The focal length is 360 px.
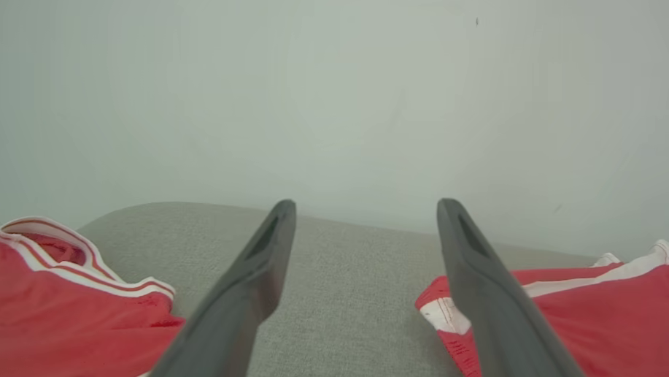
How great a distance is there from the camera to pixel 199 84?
0.558 m

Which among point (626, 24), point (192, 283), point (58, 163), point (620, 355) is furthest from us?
point (58, 163)

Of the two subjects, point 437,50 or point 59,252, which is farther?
point 437,50

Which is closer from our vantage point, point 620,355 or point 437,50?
point 620,355

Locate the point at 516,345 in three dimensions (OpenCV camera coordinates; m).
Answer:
(0.034, 0.029, 0.062)

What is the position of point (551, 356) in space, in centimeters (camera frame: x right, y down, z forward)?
(3.8, 2.9, 5.8)

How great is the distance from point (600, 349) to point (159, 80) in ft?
2.068

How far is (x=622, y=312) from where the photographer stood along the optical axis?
0.263m

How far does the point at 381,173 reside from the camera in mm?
552

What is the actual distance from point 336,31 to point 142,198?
439 mm

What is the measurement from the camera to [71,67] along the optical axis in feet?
1.930

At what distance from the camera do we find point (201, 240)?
1.251 ft

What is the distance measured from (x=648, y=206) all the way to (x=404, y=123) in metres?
0.391

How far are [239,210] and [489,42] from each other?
394mm

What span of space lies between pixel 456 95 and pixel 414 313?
33.2cm

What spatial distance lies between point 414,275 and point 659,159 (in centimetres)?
43.2

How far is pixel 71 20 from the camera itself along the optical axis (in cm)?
56.3

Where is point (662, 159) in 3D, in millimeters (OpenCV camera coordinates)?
(471, -43, 467)

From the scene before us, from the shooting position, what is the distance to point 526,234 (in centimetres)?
54.2

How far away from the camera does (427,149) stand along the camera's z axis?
1.723 feet

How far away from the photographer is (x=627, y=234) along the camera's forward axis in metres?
0.512

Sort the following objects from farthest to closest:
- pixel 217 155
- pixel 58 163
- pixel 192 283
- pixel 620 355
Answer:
pixel 58 163
pixel 217 155
pixel 192 283
pixel 620 355

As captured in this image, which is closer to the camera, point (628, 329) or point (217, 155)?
point (628, 329)
